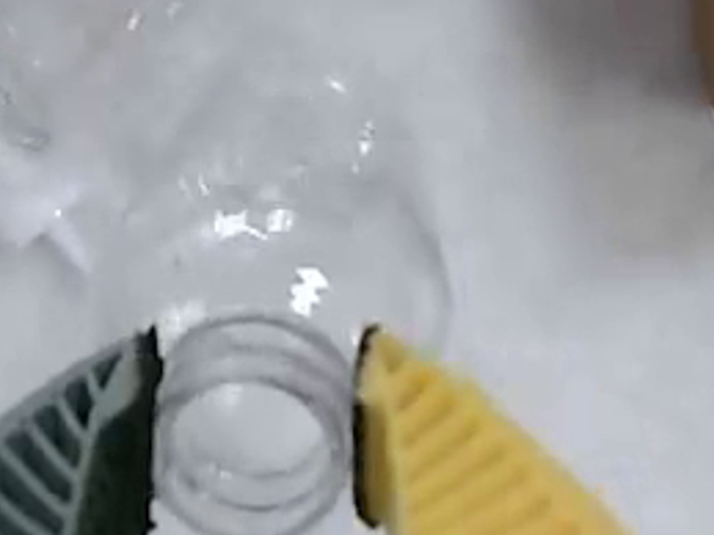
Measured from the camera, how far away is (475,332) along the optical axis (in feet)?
0.80

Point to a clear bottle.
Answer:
[293,227]

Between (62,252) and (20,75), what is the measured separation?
35 mm

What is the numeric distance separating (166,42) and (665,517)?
0.14 m

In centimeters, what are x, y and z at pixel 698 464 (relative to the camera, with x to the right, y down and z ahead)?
(6.6, 3.8, 25.4)

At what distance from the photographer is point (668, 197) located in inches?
9.23

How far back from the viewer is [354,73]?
224 mm

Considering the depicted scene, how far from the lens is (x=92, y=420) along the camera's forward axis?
0.11 meters

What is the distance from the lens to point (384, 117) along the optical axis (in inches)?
8.93

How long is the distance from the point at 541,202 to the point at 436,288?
2.5 centimetres

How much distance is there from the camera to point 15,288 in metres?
0.23

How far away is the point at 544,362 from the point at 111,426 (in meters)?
0.14

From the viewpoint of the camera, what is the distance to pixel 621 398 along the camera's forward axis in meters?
0.25

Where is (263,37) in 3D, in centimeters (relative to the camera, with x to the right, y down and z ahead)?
(-1.7, -4.1, 22.0)

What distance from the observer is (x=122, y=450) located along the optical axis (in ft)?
0.38
